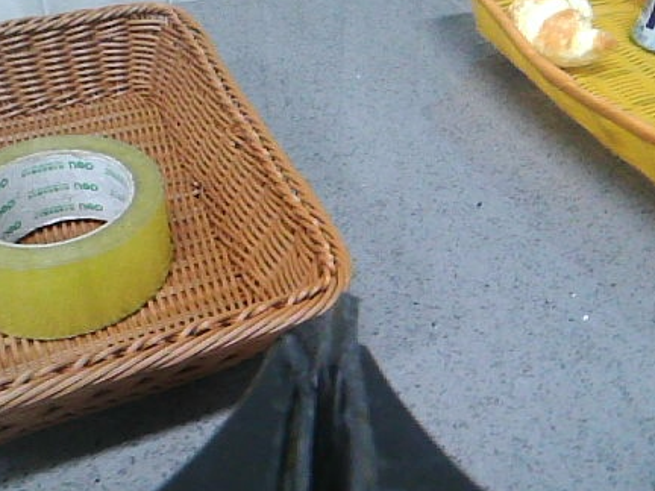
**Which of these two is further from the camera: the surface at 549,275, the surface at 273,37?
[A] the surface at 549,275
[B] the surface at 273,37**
[B] the surface at 273,37

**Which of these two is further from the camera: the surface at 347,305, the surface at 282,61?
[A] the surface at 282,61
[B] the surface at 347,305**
[A] the surface at 282,61

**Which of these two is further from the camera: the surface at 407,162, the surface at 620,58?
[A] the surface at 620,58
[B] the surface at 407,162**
[A] the surface at 620,58

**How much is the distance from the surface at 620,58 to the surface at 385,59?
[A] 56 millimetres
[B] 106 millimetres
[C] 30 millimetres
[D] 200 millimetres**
[D] 200 millimetres

